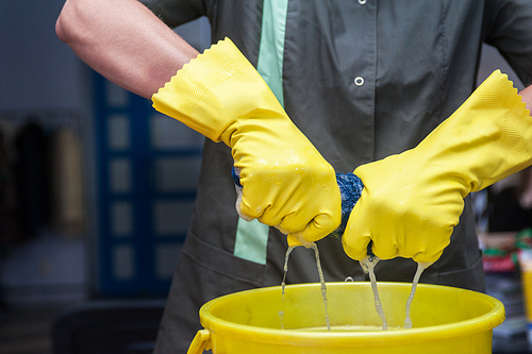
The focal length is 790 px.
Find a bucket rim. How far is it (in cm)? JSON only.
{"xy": [353, 337], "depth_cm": 72.6}
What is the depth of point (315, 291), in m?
0.96
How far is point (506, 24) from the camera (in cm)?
110.4
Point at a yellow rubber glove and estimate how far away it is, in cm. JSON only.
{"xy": [256, 142], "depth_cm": 85.6}
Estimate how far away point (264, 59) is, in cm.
108.6
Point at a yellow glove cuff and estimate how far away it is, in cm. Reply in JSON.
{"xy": [209, 90], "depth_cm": 86.2}
